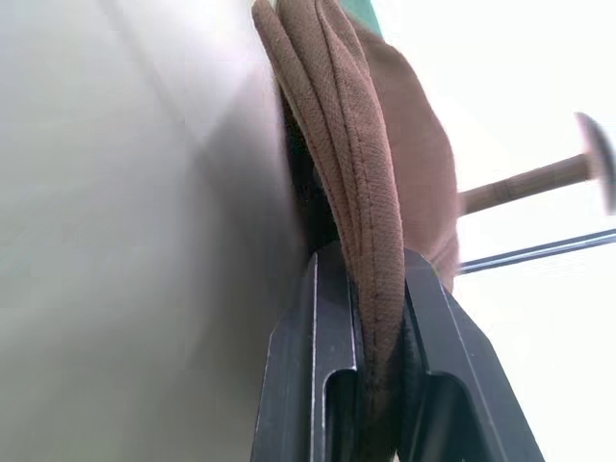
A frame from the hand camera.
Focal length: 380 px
Q: What distance is pixel (307, 350) from the camera at in centimeters? A rough figure will do. Return JSON.
A: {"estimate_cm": 6}
Q: So how far away from us is pixel (293, 83) in this picture in centimeters? A rough figure will do. Return JSON.
A: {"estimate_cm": 7}
Q: Next, the distance between pixel (354, 276) and pixel (293, 83). I need it in centimeters. A rough figure will do. Return JSON.
A: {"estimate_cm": 4}
Q: Please give distance of pixel (280, 358) from pixel (327, 160). I need it in centimeters. A rough figure will do. Return JSON.
A: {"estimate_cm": 4}
